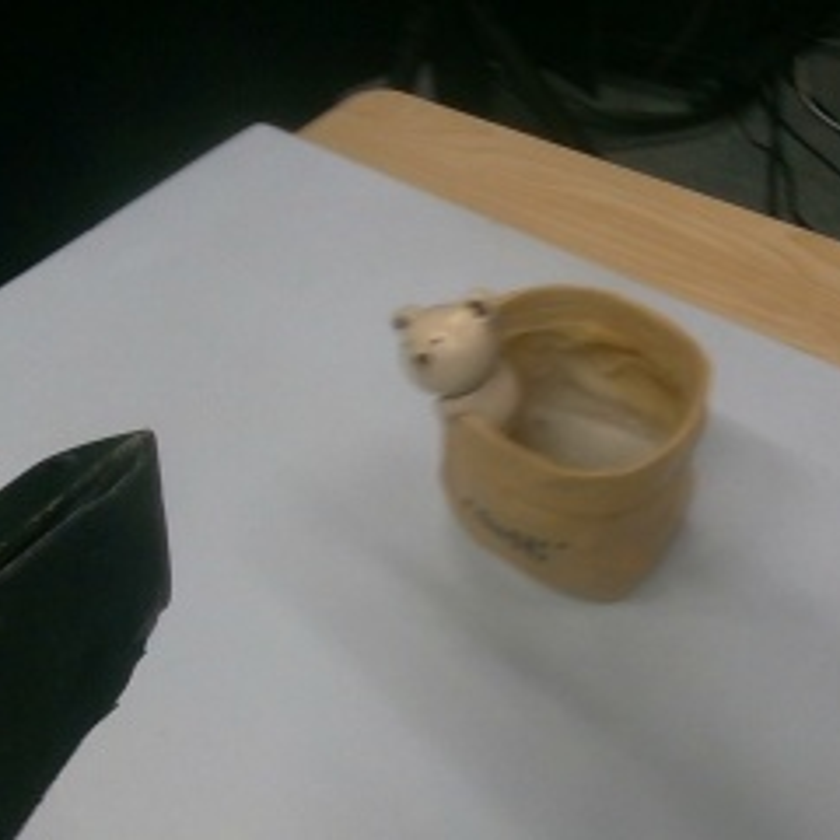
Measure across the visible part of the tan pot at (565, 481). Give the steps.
Physical span ≈ 9.0 cm
Edges: (521, 569), (637, 307)
Span in pixels = sqrt((637 - 521)^2 + (569 - 307)^2) = 287 px
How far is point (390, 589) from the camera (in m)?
0.267
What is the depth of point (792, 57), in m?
1.539
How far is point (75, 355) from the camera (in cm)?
37.1
